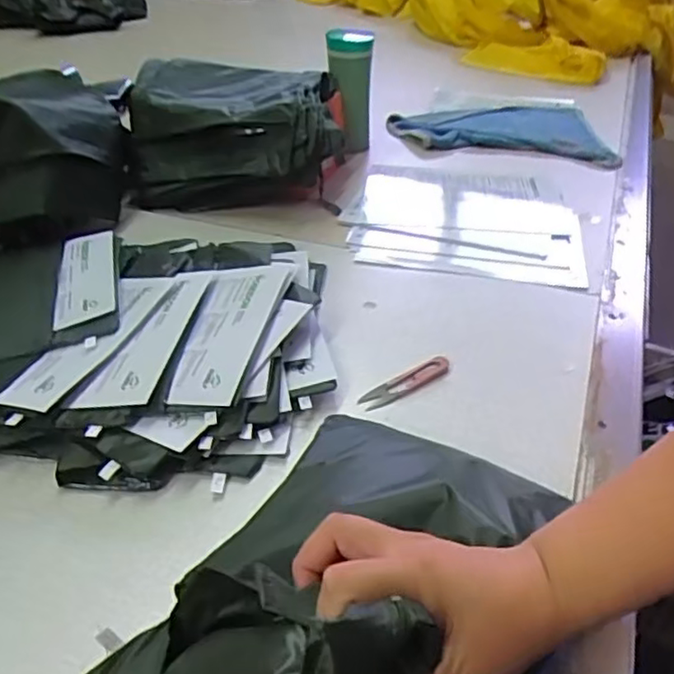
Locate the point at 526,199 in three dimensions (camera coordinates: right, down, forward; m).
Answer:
(0.327, -0.236, 1.121)

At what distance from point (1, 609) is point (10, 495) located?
10.4cm

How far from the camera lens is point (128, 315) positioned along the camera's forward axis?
0.648 m

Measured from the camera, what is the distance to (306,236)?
0.889m

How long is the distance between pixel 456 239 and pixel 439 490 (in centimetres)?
52.6

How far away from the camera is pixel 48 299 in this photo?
27.42 inches

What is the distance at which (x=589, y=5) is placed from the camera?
1.957 meters

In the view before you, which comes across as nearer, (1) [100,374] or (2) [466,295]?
(1) [100,374]

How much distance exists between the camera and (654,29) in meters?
2.119

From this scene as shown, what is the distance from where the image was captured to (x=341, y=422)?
1.876ft

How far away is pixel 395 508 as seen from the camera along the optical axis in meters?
0.427

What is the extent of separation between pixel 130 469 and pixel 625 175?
0.963m

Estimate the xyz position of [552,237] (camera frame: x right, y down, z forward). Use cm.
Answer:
(30.3, -14.0, 91.5)

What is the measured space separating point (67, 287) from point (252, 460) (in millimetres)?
315

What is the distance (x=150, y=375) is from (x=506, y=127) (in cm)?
97.6

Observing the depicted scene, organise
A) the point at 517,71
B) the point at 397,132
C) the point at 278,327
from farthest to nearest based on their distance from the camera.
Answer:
the point at 517,71, the point at 397,132, the point at 278,327

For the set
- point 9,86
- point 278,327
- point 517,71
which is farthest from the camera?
point 517,71

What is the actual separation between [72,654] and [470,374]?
16.41 inches

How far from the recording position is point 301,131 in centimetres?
86.1

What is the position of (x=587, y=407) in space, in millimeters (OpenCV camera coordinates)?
(238, 67, 618)

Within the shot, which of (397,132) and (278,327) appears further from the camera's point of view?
(397,132)

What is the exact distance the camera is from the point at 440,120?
1.304m
